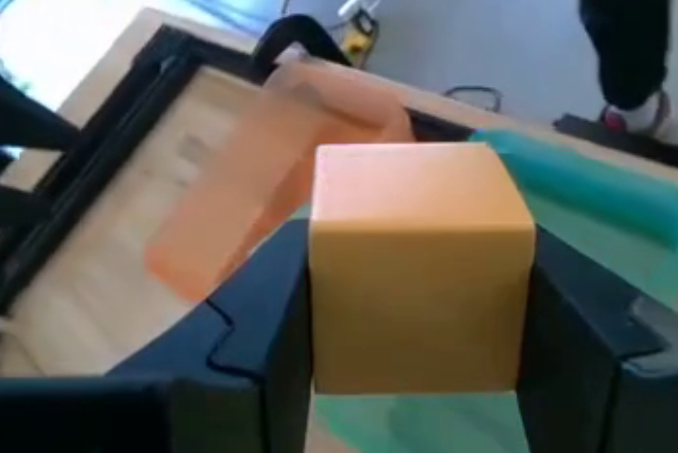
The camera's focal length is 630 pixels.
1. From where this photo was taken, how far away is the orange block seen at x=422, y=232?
The orange block seen at x=422, y=232 sits about 3.3 inches away.
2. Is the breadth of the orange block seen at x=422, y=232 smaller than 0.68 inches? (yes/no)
no
